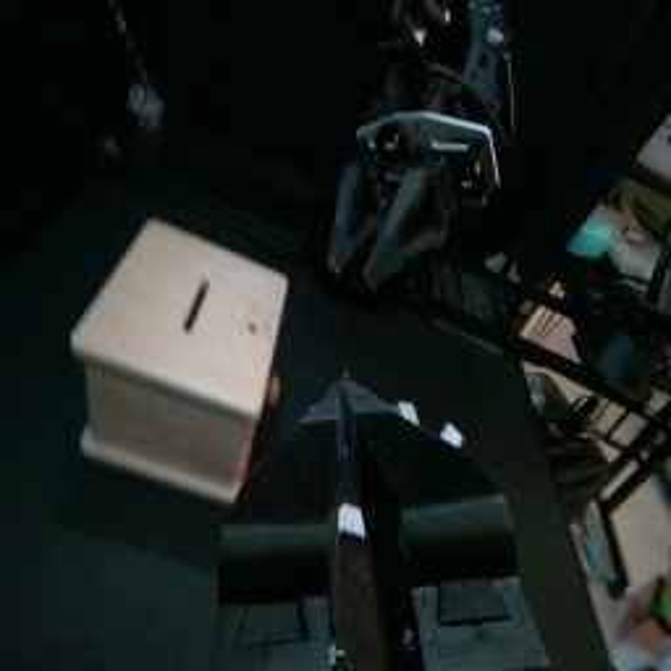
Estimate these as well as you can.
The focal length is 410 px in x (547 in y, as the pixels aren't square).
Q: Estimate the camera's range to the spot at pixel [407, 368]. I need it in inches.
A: That's 25.5 inches.
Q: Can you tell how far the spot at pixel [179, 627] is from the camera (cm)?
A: Maybe 35.1 centimeters.
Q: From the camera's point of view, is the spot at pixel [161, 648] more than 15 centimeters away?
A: yes
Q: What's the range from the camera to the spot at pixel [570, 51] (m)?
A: It's roughly 0.679 meters from the lens.
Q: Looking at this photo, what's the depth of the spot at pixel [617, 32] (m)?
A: It's about 0.658 meters away.
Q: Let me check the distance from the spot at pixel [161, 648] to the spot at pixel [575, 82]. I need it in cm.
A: I'd say 84.8 centimeters.
